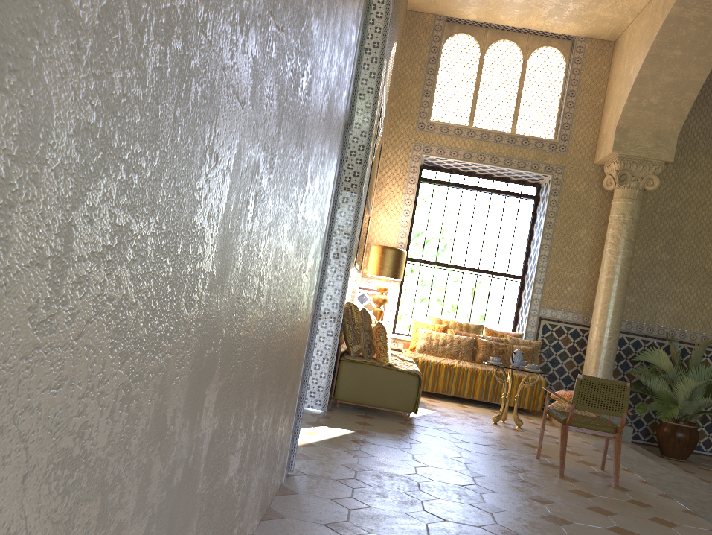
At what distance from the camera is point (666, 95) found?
41.4ft

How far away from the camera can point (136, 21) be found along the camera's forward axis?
136cm

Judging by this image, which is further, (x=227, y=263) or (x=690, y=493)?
(x=690, y=493)

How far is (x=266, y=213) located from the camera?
9.74ft

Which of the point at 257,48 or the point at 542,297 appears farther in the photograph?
the point at 542,297

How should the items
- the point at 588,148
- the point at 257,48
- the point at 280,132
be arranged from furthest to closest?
the point at 588,148
the point at 280,132
the point at 257,48

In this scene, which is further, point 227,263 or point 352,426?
point 352,426

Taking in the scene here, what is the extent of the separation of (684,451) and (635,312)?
3056mm

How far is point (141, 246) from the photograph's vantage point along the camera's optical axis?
1.56 metres

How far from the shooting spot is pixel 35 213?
1.08 m

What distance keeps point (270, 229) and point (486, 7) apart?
12.3 m

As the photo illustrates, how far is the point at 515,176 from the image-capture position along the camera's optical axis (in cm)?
1488

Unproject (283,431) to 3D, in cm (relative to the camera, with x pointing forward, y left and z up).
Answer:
(491, 55, -124)

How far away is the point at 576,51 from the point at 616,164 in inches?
112

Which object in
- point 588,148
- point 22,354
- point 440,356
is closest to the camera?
point 22,354

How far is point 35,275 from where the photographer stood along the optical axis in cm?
111

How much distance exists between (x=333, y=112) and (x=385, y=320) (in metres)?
9.69

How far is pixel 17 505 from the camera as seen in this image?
115 cm

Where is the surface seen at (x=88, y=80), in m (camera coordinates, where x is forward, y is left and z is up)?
(1.20, 0.48, 0.33)

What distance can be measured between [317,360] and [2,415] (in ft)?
27.0

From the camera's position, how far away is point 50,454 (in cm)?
125

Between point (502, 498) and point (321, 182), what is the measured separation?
349 centimetres

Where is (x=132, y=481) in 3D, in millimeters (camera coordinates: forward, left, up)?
(1730, 599, -572)
